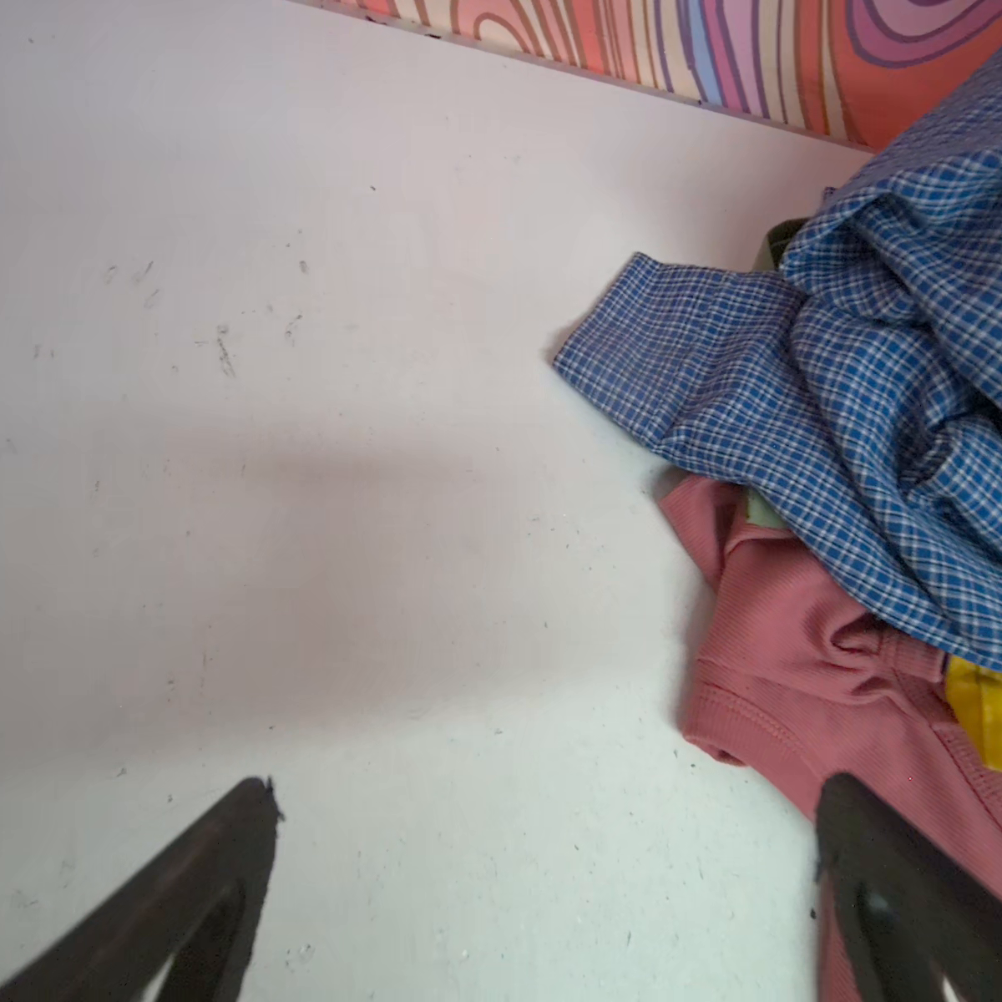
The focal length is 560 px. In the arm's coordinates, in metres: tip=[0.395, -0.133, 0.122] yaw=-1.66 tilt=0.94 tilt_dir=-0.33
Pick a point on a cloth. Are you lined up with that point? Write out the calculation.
Cloth: at (815, 694)
Where the gripper would land if it went straight down: (432, 799)
Offset right in the image ~ 0.141 m
Offset up in the image ~ 0.033 m
Image right, in the arm's axes = (cos(yaw), sin(yaw)) = (cos(-1.66), sin(-1.66)) = (-0.089, -0.996)
Image up, in the arm's axes = (-sin(yaw), cos(yaw)) = (0.996, -0.089)
Move = offset right * image right + offset up * image up = 0.141 * (-0.089, -0.996) + 0.033 * (0.996, -0.089) = (0.020, -0.143) m
Goal = tip + move = (0.395, -0.133) + (0.020, -0.143) = (0.415, -0.276) m
Length of the move = sqrt(0.020**2 + (-0.143)**2) = 0.144 m
Lined up (within 0.02 m)? 0.144 >= 0.02, so no
